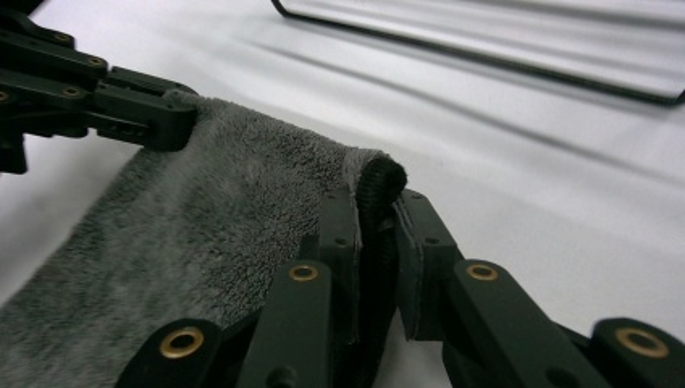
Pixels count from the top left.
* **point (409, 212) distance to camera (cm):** 8.9
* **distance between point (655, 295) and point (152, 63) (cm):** 29.6
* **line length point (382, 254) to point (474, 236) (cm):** 4.8
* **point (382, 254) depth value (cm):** 9.1
